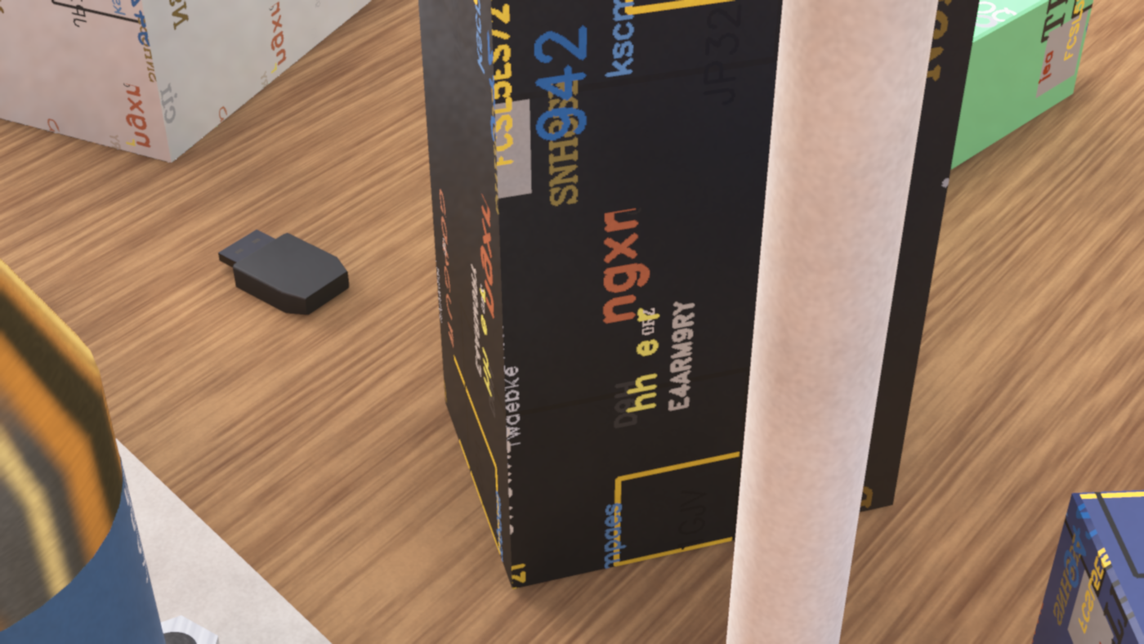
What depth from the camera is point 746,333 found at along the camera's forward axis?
30.3 cm

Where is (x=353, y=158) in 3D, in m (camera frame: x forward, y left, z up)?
(0.465, 0.065, 0.049)

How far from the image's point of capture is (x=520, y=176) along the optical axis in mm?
267

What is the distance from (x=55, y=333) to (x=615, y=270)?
0.119m

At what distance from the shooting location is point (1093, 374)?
0.385m

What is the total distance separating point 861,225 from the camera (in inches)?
5.52

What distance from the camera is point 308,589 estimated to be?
0.329 metres

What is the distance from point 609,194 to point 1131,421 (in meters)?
0.166

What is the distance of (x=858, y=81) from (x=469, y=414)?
22.0 centimetres

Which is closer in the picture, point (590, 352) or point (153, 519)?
point (590, 352)

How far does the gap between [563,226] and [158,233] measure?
196 mm

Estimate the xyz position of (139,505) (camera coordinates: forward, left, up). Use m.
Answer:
(0.328, 0.091, -0.039)

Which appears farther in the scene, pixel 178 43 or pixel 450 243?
pixel 178 43

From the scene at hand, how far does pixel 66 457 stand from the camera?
18.4 cm

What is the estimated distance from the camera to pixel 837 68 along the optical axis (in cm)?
13.1

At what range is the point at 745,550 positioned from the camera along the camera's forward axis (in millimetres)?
170

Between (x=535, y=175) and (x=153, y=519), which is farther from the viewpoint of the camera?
(x=153, y=519)
